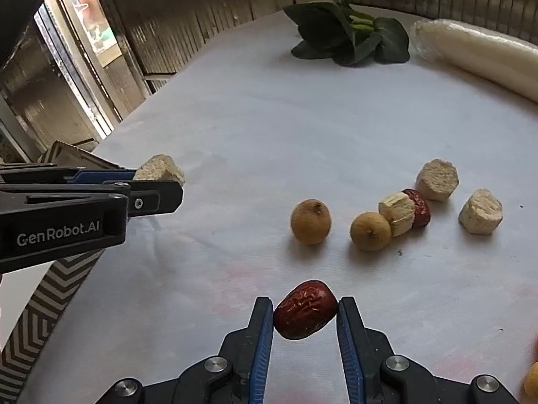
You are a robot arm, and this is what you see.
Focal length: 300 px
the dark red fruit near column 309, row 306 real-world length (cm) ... 2.7
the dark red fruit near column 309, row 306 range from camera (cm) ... 11.5
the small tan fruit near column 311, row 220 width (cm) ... 2.5
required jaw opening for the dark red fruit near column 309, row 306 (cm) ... 1.9
